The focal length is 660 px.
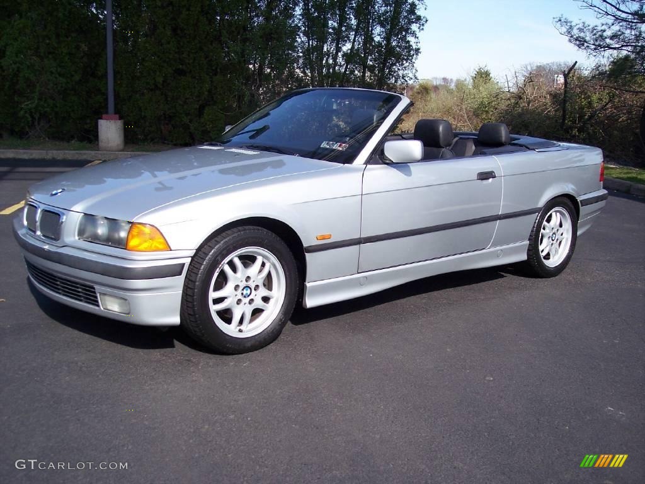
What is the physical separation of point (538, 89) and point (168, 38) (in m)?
9.18

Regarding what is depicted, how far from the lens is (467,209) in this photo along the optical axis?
4.74 meters

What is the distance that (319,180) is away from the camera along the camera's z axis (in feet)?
12.9

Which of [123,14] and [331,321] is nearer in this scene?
[331,321]

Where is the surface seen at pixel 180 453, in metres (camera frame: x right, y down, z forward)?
(-0.59, 0.88, 2.72)

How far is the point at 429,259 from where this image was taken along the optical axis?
460cm

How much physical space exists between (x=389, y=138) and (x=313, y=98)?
1.07 meters

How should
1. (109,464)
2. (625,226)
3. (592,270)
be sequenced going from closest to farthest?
(109,464), (592,270), (625,226)

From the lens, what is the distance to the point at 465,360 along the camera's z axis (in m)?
3.84

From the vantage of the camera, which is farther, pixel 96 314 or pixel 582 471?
pixel 96 314

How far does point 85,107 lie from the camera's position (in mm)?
14031

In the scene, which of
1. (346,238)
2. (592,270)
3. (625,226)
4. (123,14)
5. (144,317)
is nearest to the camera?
(144,317)

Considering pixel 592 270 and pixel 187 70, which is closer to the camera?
pixel 592 270

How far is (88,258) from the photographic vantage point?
3426mm

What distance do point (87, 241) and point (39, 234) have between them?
1.51 ft

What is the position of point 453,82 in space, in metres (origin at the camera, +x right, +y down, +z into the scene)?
(4.52, -5.49, 22.62)

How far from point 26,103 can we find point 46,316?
417 inches

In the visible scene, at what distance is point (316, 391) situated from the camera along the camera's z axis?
3.35m

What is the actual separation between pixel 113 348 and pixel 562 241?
3.89 metres

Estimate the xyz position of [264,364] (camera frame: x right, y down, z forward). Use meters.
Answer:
(-0.32, 0.68, 3.64)

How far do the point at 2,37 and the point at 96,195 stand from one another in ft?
37.5

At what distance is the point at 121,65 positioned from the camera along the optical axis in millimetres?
13719

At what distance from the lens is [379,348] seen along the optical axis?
3.94 metres
